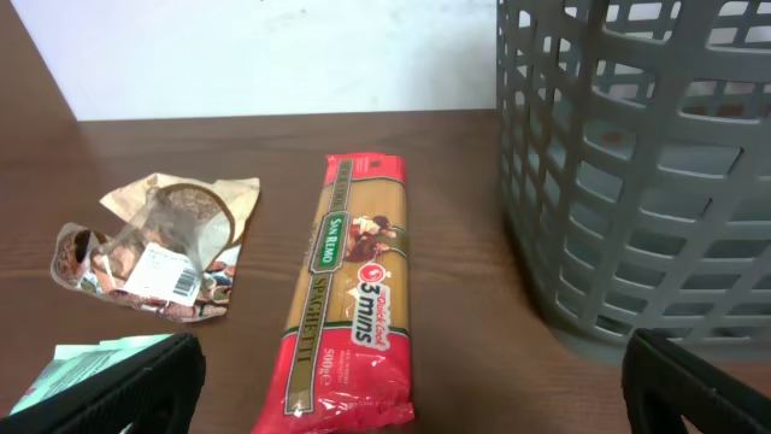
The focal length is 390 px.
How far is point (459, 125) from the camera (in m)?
0.556
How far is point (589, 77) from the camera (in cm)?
16.3
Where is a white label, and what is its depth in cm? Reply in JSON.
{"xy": [164, 277], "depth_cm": 30.6}
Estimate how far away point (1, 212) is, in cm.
44.1
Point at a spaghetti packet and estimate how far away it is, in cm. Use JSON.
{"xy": [341, 381], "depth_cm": 22.6}
